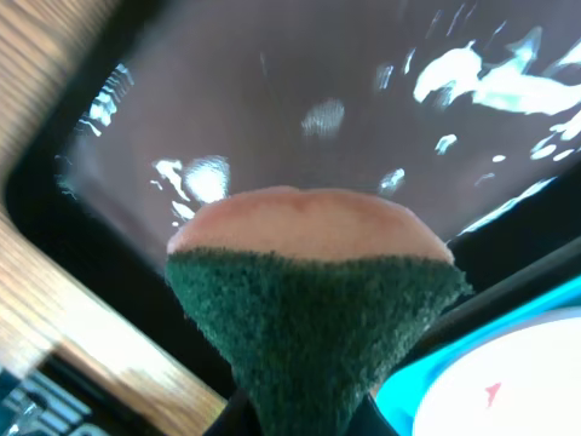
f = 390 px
nearest to cam (point <74, 207>|point <243, 150>) - point <243, 150>
camera-to-point <393, 91> distance - 0.172 m
point <314, 109> depth from viewpoint - 0.182 m
point <148, 281> z distance from camera - 0.235 m
point <413, 357> distance to camera - 0.228 m
point <456, 136> distance from lens - 0.175 m
